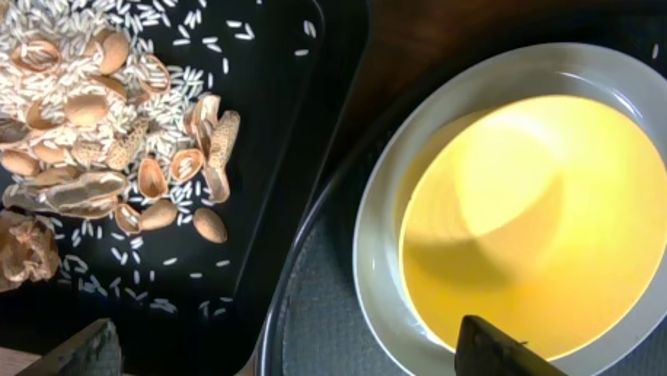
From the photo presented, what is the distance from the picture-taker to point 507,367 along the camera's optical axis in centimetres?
7.8

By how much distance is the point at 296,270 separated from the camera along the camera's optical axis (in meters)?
0.237

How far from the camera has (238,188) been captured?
0.732 feet

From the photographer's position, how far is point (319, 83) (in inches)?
8.34

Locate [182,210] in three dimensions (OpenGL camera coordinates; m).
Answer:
(-0.072, -0.011, -0.220)

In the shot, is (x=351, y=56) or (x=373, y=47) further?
(x=373, y=47)

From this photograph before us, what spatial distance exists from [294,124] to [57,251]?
123 mm

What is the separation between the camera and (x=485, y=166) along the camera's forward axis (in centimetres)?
24.2

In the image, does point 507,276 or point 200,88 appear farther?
point 507,276

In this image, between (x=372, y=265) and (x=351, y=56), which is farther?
(x=372, y=265)

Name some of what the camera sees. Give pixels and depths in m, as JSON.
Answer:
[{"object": "black tray", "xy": [291, 117], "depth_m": 0.219}]

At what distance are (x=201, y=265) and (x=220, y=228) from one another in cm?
2.3

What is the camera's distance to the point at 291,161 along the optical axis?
0.219 m

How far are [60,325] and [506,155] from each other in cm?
22.6

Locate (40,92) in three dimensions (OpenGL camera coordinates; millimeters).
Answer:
(-121, 39, -184)

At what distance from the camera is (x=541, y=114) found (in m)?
0.232

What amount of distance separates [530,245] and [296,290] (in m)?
0.124

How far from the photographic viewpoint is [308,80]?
0.216 meters
